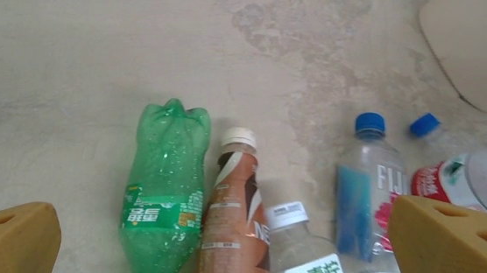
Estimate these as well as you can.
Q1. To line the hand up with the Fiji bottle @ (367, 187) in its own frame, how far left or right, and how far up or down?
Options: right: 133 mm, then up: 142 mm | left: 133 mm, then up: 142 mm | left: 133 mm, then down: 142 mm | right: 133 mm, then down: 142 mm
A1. right: 133 mm, then down: 142 mm

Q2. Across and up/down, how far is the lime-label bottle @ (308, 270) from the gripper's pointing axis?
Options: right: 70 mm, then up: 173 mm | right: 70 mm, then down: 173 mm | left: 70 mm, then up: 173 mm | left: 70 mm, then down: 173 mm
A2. right: 70 mm, then down: 173 mm

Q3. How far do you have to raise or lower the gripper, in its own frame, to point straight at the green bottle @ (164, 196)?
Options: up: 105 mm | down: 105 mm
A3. down: 105 mm

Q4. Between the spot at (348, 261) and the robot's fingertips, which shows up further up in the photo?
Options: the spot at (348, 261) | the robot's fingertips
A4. the robot's fingertips

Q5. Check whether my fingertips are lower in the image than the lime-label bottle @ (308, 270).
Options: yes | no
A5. no

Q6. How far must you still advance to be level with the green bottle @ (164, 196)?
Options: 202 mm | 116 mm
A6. 116 mm

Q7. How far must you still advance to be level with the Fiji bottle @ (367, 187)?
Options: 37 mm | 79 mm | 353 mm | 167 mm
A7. 167 mm

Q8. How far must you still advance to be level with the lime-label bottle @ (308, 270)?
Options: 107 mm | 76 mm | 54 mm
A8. 107 mm

